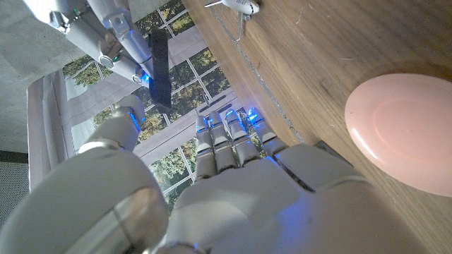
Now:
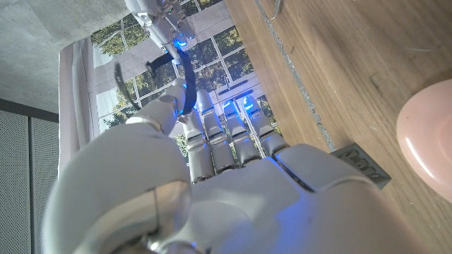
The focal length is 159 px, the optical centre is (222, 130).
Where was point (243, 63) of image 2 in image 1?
[219, 80]
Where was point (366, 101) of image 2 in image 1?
[322, 103]
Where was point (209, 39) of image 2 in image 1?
[185, 61]
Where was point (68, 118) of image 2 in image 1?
[39, 157]
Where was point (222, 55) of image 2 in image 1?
[199, 74]
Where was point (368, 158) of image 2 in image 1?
[333, 152]
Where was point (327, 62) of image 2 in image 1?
[287, 73]
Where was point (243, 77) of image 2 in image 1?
[221, 93]
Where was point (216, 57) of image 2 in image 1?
[193, 77]
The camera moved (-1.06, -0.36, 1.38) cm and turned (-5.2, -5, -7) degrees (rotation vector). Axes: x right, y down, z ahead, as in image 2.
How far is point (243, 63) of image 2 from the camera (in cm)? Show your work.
In image 1: (219, 80)
Lens distortion: small, but non-square pixels can throw off triangulation
Depth ≈ 63.8 cm
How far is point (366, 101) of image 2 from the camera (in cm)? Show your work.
In image 1: (322, 103)
Lens distortion: small
Corrected for the turn = (322, 103) rotated by (5.2, 5, 7) degrees = (348, 100)
Parallax in x = 348 - 366 = -18 px
Pixels from centre = 348 - 222 = 126 px
Depth = (focal length · move right - pixels from centre · move ahead) / parallax = (159 · (-1.06) - 126 · 1.38) / (-18) = (-168.54 - 173.88) / (-18) = -342.42 / (-18) = 19.0 cm
